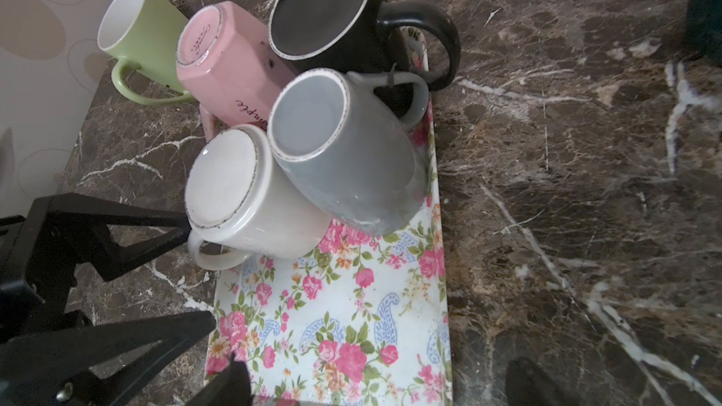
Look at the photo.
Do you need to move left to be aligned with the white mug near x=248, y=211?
yes
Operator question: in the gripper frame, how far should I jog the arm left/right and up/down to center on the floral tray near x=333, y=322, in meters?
0.035 meters left, 0.091 meters down
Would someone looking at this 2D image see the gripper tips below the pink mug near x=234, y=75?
yes
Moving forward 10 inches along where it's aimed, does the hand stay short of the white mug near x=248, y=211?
no
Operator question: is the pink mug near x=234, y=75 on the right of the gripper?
no
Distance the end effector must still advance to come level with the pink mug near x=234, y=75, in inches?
6.2 inches
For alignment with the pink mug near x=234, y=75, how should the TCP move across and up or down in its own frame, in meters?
0.098 meters left, 0.073 meters up
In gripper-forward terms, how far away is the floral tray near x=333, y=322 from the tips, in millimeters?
106 millimeters
